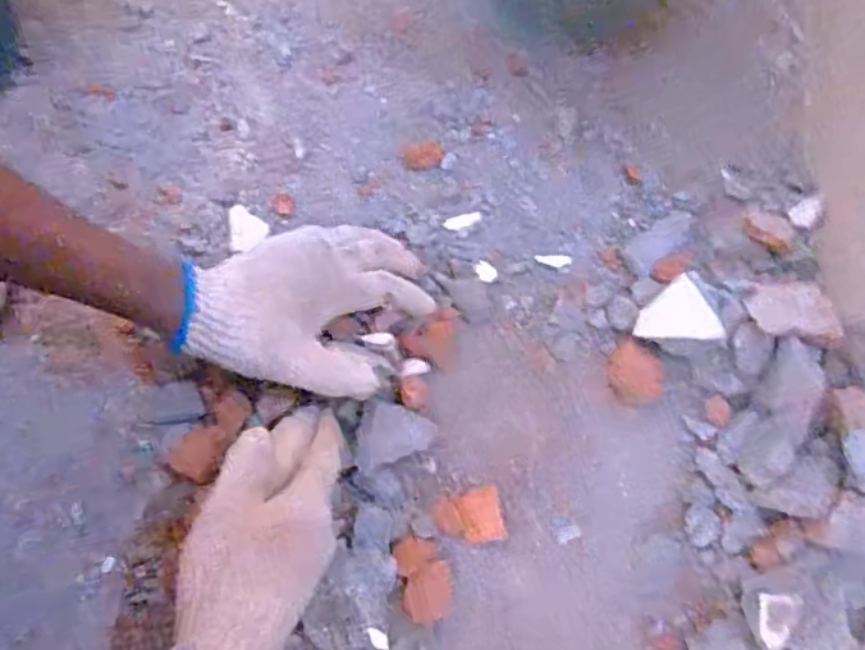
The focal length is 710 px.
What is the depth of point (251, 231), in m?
0.587
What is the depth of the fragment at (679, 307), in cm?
54.4
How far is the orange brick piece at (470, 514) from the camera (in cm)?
55.7
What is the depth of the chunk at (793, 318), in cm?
53.3
